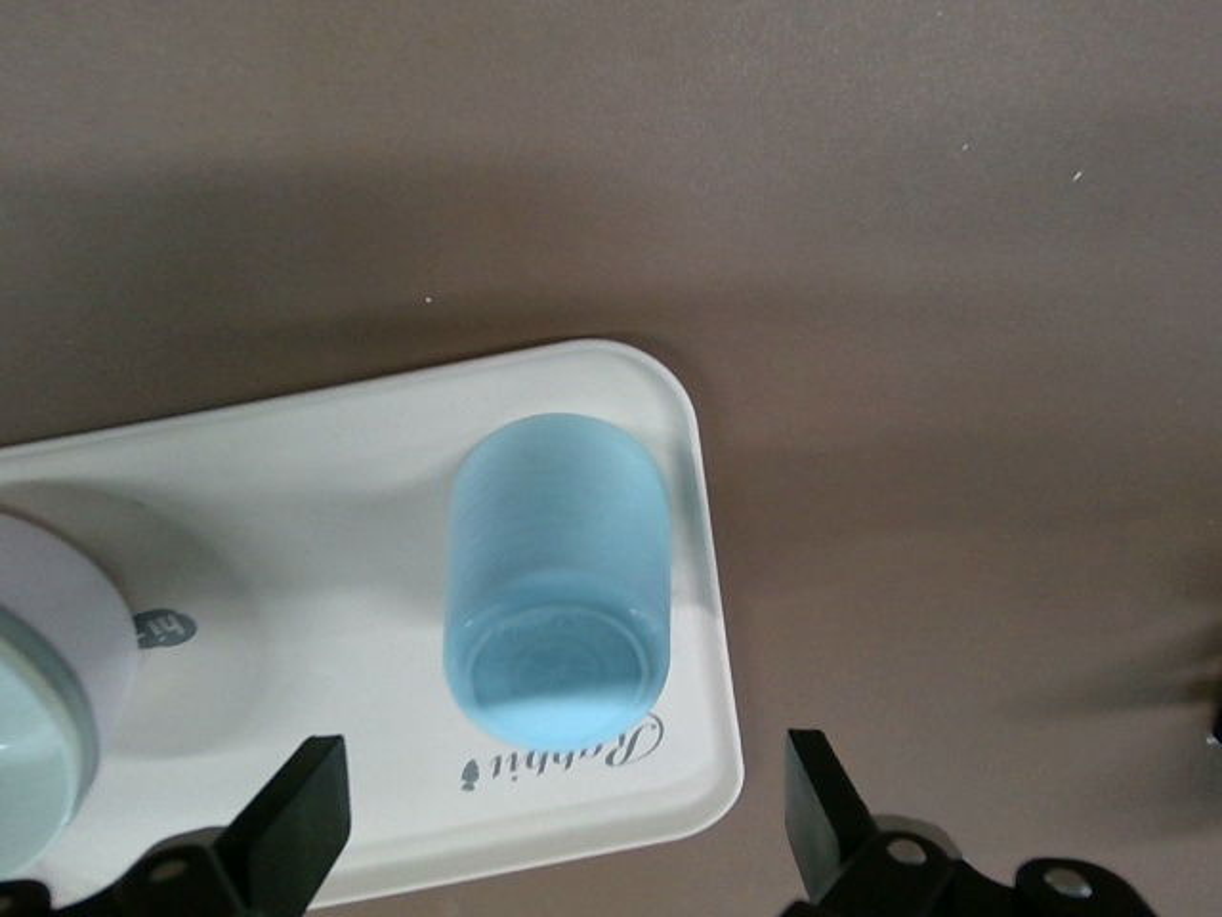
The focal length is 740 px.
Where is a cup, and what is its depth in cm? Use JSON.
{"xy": [558, 598], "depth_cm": 16.6}
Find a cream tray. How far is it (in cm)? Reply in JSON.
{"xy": [285, 553], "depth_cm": 25.5}
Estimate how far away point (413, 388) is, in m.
0.235
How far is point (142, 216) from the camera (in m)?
0.210
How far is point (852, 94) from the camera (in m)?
0.211
